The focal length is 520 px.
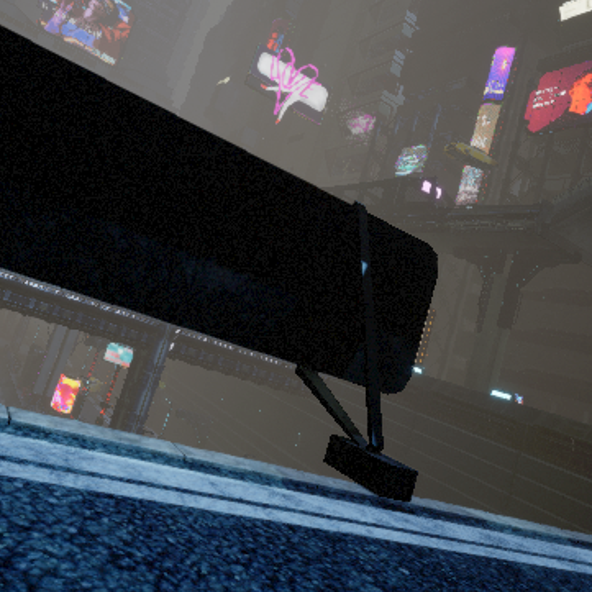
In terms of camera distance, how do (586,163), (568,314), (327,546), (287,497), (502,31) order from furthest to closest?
(502,31), (586,163), (568,314), (287,497), (327,546)

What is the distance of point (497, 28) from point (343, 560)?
57.6 meters

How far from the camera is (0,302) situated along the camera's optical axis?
25.6 metres

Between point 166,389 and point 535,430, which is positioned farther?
point 166,389

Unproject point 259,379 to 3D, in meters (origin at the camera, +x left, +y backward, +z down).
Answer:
(2.63, -35.41, 5.27)

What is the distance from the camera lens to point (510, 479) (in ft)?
89.4

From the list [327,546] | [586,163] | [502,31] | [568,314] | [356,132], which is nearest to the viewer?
[327,546]

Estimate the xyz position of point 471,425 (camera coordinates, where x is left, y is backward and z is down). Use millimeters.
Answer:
(-8663, -29945, 6383)

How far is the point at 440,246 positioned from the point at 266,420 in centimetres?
1859

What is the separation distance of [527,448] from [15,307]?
85.3 feet

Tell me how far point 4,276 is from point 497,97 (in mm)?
50567

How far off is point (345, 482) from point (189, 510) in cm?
234

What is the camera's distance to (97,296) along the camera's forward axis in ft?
16.1

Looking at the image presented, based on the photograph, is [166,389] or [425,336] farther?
[166,389]

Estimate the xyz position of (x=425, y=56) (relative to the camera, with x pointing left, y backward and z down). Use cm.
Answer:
(-1379, -5738, -2634)

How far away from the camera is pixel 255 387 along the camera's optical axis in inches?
1766

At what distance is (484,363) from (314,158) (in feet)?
166

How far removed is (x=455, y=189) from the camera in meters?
53.2

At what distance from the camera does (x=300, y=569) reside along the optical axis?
2.74 metres

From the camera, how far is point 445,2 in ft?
188

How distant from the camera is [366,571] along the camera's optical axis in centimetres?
308

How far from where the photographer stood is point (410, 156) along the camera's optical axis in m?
52.2

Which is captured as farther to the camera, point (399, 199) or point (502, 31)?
point (502, 31)
